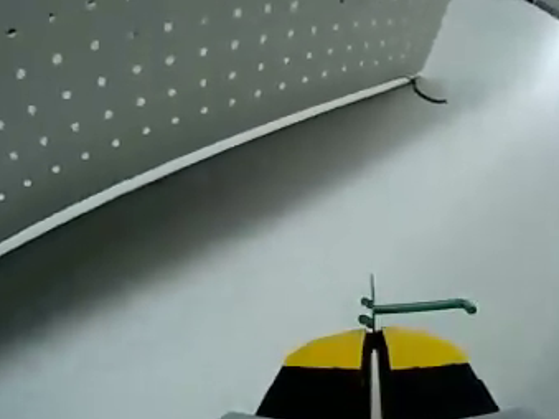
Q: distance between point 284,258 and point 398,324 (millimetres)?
92 mm.

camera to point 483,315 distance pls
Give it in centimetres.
22.5 cm.

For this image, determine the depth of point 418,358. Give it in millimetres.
84 mm.

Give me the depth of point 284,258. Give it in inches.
9.9 in.

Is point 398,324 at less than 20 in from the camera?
Yep.

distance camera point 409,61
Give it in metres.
0.392 m.

